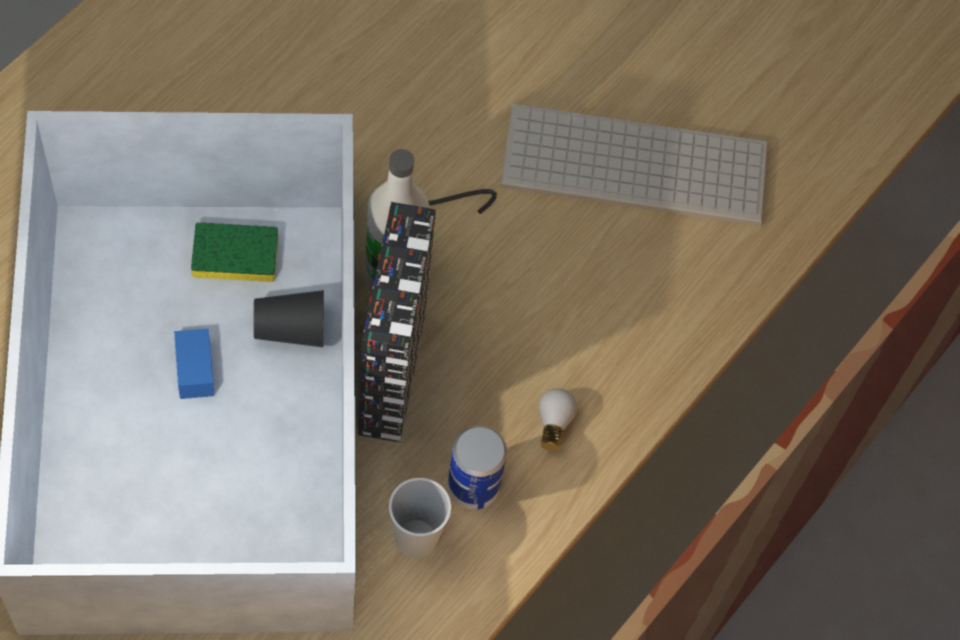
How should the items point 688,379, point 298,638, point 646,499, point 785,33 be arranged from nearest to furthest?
point 298,638
point 688,379
point 785,33
point 646,499

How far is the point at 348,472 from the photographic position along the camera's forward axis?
228.2 cm

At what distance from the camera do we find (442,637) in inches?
95.74

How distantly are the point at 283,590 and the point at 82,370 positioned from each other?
463mm

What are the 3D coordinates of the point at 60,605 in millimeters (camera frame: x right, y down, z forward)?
(-483, 329, 2300)

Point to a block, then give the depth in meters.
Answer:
(194,363), 2.520 meters

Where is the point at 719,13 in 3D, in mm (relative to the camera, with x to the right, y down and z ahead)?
(344, -440, 2868)

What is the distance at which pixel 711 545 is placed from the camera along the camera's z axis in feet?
6.73

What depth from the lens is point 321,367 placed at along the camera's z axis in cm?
257.6

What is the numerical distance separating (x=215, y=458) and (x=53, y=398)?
0.728 feet

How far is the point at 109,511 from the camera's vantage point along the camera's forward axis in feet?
8.10

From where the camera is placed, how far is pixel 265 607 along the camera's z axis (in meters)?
2.33

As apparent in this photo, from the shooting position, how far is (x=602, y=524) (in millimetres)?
3339

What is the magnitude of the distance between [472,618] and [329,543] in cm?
20.0

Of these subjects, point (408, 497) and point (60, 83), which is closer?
point (408, 497)

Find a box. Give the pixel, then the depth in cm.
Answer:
(395, 321), 229.9 cm

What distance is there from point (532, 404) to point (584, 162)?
0.36 meters

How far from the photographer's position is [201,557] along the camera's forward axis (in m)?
2.45

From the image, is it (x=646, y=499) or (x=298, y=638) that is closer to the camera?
(x=298, y=638)
